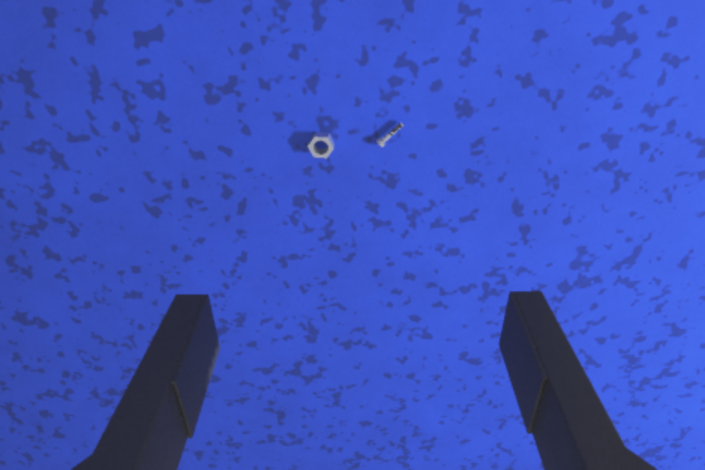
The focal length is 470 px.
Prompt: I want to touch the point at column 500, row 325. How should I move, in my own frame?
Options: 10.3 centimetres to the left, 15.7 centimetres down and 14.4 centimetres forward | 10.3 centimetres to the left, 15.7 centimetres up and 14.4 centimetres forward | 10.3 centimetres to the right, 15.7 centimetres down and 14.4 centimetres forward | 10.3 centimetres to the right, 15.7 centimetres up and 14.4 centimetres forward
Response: 10.3 centimetres to the right, 15.7 centimetres down and 14.4 centimetres forward

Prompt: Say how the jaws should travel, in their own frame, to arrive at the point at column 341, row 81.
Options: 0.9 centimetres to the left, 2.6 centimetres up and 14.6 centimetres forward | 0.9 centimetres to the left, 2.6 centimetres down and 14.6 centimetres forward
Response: 0.9 centimetres to the left, 2.6 centimetres up and 14.6 centimetres forward

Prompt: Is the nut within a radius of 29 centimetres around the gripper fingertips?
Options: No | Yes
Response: Yes

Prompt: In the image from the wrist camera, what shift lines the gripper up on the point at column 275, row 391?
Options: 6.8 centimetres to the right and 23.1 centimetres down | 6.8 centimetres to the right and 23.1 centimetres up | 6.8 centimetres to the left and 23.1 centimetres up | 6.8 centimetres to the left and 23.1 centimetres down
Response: 6.8 centimetres to the left and 23.1 centimetres down

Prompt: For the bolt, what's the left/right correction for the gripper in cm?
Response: 1.7 centimetres to the right

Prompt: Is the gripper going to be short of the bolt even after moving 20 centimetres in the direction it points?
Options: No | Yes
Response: No

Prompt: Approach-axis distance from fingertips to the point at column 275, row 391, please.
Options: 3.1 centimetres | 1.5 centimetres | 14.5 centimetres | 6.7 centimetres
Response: 14.5 centimetres

